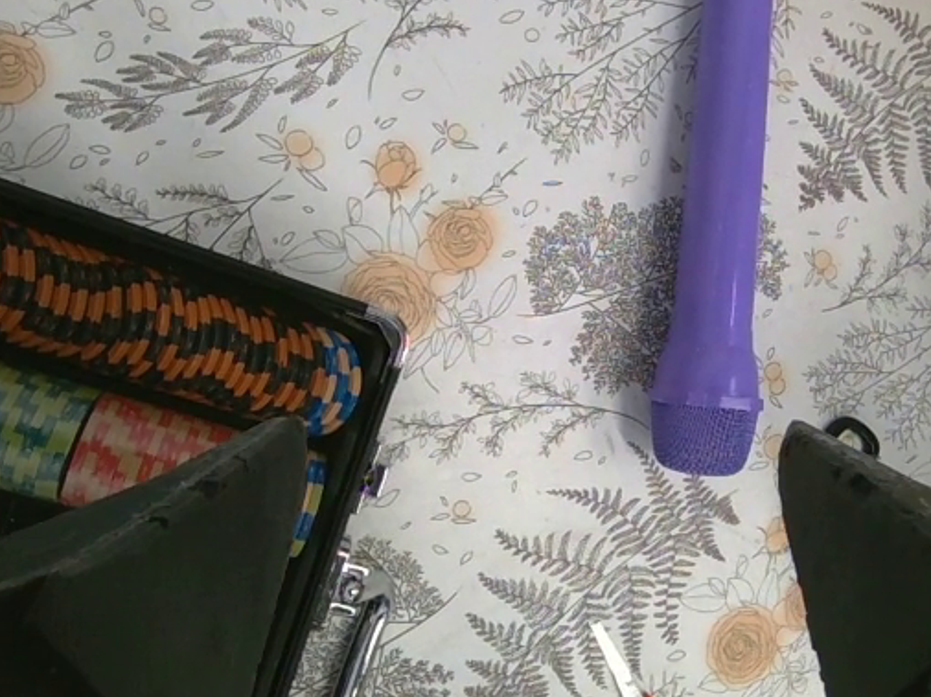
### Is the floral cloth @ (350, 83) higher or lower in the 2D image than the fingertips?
higher

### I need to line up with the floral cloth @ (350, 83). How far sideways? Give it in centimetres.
7.7 cm to the left

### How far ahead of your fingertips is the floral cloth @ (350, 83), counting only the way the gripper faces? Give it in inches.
7.9 in

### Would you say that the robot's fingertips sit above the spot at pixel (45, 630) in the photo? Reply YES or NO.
YES

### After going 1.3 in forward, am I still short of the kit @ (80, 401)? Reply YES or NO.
YES

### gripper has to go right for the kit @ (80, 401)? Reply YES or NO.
NO

